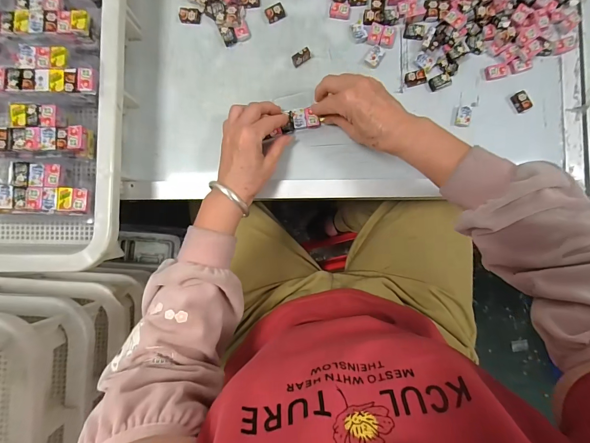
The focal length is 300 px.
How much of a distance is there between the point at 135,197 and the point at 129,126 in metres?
0.097

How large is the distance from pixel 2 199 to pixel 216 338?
0.939ft

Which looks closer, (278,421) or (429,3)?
(278,421)

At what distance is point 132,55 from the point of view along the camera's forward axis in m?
0.418

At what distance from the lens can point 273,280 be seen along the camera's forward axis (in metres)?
0.497

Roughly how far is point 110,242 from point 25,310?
0.098 m

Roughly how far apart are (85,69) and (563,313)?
0.518m

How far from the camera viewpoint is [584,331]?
205 millimetres

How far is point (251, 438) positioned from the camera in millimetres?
203

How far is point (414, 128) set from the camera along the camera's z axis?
1.027ft

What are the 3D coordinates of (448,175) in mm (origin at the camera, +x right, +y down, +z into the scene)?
(157, -47, 302)

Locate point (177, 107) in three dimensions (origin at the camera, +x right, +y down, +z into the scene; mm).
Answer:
(-158, -155, 417)

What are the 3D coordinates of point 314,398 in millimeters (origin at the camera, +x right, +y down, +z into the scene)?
(15, 126, 219)

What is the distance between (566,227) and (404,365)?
17.5cm

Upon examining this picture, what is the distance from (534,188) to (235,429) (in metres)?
0.306

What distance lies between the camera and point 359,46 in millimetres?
403

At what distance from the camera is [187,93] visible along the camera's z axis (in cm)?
41.7

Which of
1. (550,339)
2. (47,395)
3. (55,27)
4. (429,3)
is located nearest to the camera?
(550,339)

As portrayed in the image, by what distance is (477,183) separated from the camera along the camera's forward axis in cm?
28.2

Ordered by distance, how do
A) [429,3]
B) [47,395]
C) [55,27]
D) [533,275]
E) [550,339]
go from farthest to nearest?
[429,3]
[55,27]
[47,395]
[533,275]
[550,339]

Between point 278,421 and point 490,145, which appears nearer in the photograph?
point 278,421

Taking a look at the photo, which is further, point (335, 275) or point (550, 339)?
point (335, 275)

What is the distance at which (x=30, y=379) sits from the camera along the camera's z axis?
0.916 feet
